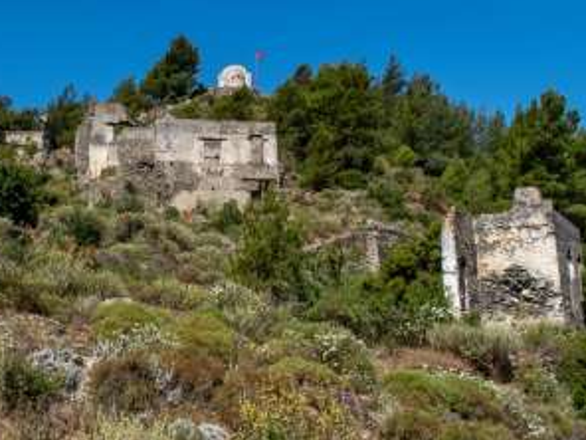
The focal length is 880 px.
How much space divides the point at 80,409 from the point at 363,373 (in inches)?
218

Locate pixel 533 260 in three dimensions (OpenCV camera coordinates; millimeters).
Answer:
(5280, 910, 20231)

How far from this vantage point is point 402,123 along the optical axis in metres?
42.0

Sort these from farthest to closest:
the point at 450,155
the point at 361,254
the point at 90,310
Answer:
1. the point at 450,155
2. the point at 361,254
3. the point at 90,310

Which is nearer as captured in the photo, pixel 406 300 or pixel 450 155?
pixel 406 300

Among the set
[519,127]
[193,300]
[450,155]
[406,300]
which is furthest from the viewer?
[450,155]

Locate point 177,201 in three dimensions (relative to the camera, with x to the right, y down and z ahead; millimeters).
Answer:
(-4228, -691, 31812)

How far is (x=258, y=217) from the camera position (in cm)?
2240

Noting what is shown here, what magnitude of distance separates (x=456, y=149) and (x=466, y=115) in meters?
7.75

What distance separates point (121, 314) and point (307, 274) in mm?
9055

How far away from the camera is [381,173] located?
3695 centimetres

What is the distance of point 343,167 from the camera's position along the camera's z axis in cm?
3600

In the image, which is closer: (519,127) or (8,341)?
(8,341)

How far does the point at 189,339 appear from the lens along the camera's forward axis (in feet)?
34.4

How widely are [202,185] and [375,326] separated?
1640 centimetres

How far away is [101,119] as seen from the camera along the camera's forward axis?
35.2 metres

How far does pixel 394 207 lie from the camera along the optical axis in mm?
32235

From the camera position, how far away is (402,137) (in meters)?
41.7

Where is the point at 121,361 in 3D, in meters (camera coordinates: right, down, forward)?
(-1.77, 1.47, 8.92)

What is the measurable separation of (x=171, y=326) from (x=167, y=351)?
1.60m

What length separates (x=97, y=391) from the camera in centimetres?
828

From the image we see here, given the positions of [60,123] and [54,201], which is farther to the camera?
[60,123]

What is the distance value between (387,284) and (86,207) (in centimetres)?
1111
